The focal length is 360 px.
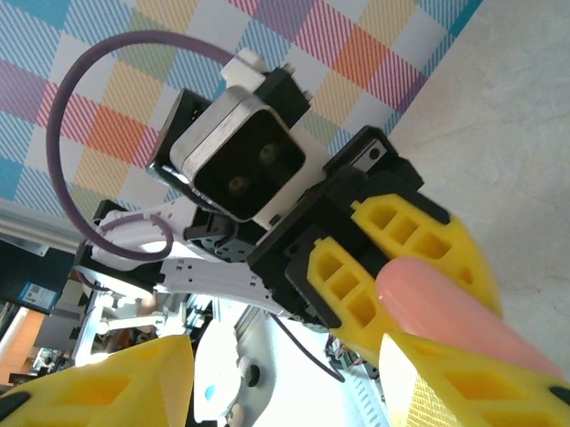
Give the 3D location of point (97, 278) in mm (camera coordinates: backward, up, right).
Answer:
(-458, -84, -242)

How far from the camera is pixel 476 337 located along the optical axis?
0.304 feet

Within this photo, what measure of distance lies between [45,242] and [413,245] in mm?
803

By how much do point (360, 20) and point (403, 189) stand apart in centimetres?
63.2

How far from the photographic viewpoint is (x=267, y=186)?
15.4 centimetres

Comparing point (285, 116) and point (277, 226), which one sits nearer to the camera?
point (285, 116)

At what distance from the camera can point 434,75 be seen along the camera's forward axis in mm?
678

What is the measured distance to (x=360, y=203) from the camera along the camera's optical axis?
0.507ft

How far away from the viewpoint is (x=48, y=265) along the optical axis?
0.81 metres

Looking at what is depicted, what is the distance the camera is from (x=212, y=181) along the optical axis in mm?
137

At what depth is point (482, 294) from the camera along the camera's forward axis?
11.6 centimetres

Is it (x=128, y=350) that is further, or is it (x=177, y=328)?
(x=177, y=328)

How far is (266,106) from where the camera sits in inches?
5.16

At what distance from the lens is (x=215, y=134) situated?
13.3cm

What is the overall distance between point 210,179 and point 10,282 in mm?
857

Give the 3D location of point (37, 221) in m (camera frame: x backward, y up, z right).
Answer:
(-0.724, -0.017, -0.507)

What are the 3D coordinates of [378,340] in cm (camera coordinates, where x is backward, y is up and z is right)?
(-12.3, -4.4, 3.2)

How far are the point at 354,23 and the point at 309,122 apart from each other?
0.20m

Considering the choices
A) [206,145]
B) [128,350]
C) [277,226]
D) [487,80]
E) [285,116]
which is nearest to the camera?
[128,350]

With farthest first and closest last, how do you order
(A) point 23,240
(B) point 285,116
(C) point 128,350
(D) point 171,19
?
1. (A) point 23,240
2. (D) point 171,19
3. (B) point 285,116
4. (C) point 128,350

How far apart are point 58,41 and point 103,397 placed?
2.282 ft

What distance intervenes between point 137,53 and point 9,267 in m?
0.55
